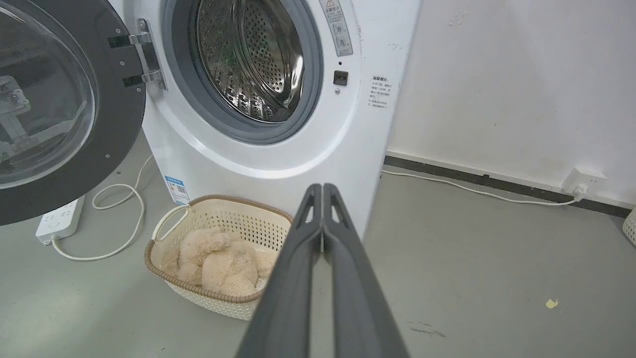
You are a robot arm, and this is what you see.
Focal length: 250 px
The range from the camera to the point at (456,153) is 91.6 centimeters.
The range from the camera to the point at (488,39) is 69.6 centimeters.
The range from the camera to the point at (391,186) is 95.1 centimeters.
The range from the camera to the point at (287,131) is 49.1 centimeters.
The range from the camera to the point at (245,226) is 65.9 centimeters.
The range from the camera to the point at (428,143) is 93.5 centimeters.
